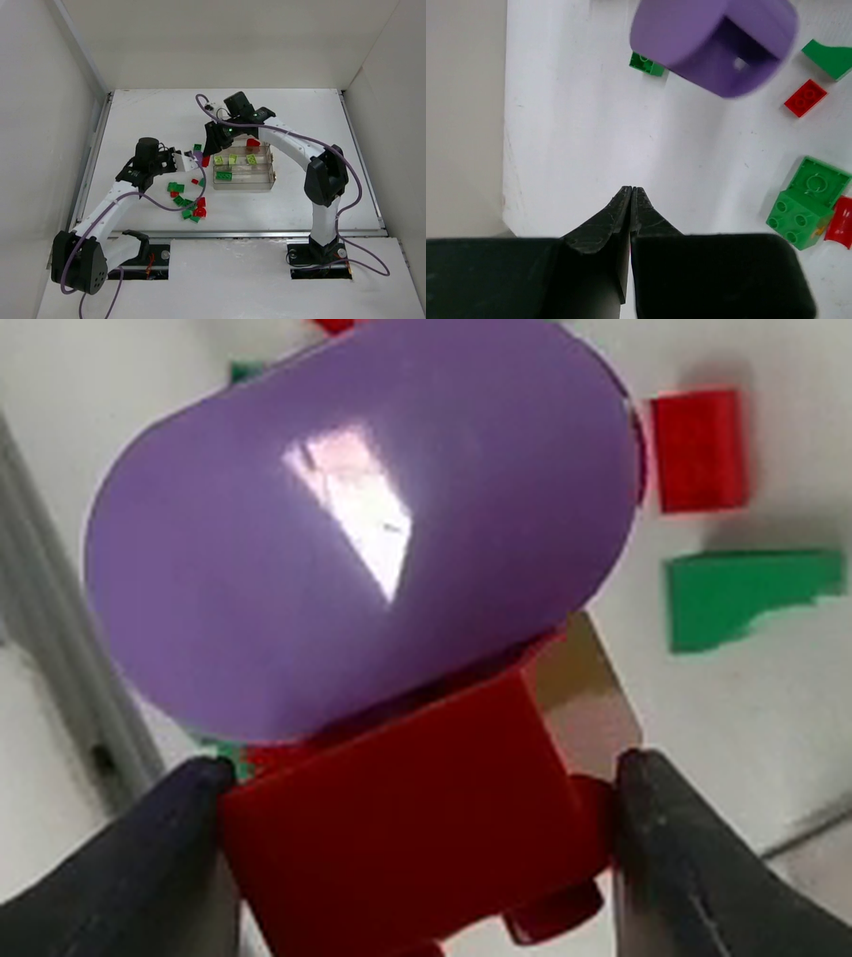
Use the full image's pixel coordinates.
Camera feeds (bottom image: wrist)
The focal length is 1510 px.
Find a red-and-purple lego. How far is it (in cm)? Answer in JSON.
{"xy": [412, 875], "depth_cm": 13.7}
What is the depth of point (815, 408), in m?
0.291
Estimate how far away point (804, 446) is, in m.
0.294
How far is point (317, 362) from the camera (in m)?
0.160
